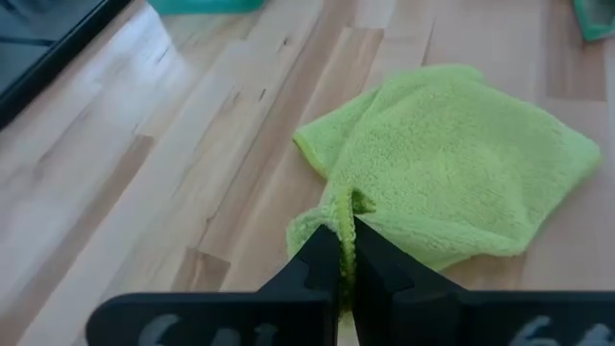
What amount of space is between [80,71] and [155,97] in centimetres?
15.0

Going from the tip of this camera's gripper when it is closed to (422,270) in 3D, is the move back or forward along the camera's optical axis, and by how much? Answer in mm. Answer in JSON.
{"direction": "back", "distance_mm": 43}

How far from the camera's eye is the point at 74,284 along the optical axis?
0.234 meters

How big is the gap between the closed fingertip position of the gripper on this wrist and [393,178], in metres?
0.110

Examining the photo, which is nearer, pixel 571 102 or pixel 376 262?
pixel 376 262

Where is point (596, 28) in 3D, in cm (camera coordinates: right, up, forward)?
(22.7, 11.7, 24.5)

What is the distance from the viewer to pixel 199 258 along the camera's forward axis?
0.736ft

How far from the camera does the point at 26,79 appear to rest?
382 mm

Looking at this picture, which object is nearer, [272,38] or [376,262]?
[376,262]

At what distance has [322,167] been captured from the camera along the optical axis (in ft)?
0.759

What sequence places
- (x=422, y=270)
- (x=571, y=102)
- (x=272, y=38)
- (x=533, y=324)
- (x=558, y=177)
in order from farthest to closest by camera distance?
(x=272, y=38)
(x=571, y=102)
(x=558, y=177)
(x=422, y=270)
(x=533, y=324)

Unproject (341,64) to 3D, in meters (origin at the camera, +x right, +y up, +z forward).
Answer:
(0.030, 0.107, 0.299)

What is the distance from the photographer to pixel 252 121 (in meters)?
0.284

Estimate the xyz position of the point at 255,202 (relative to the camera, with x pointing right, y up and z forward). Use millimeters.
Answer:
(-42, -20, 239)

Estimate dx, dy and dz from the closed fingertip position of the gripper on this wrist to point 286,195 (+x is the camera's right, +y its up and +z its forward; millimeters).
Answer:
(-28, 4, 127)

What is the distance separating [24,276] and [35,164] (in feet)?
0.419

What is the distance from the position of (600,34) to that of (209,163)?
334 millimetres

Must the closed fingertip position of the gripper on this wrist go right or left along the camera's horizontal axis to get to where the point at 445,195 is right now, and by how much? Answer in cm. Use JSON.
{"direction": "right", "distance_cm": 7.5}

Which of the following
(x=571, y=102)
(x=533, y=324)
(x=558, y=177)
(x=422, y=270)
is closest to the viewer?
(x=533, y=324)

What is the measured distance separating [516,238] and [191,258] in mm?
211

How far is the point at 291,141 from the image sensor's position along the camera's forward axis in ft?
0.860

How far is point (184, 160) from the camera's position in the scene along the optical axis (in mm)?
276

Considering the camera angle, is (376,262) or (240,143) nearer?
(376,262)

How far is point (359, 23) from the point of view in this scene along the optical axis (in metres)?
0.327

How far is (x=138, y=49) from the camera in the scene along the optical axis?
392 millimetres

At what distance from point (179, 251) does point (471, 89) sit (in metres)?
0.240

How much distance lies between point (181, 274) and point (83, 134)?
0.216 metres
